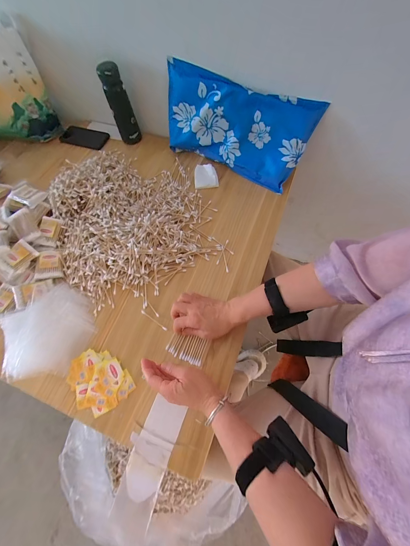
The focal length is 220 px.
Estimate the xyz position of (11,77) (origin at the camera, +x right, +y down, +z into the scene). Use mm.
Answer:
(-531, -537, 611)

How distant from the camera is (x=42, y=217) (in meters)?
0.550

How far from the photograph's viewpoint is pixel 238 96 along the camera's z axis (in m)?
0.500

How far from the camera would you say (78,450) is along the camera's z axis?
0.627 meters

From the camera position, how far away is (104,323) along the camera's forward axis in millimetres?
475

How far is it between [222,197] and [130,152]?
1.199 ft

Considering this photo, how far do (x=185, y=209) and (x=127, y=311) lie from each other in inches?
11.56

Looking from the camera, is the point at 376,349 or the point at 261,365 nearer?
the point at 376,349

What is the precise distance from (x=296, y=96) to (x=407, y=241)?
1.285 ft

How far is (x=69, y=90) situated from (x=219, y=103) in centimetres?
48.5

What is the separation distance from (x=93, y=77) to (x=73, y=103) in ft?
0.401

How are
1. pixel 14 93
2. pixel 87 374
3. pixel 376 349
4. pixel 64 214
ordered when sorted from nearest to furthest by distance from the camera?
pixel 376 349 → pixel 87 374 → pixel 64 214 → pixel 14 93

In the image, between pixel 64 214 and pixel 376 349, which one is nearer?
pixel 376 349

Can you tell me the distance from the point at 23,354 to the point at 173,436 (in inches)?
12.44

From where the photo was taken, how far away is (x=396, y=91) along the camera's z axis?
0.397 meters

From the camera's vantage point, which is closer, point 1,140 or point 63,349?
point 63,349

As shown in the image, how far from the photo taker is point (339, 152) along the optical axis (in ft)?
1.817

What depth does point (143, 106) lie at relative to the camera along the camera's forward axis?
0.623 meters

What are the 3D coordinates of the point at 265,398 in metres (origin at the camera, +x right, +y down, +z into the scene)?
(0.122, 0.252, 0.446)

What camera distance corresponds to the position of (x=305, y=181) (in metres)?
0.663

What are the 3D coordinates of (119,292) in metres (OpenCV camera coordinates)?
(-0.191, 0.044, 0.498)

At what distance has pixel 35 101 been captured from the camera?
25.70 inches

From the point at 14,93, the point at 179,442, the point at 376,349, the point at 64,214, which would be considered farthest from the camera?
the point at 14,93
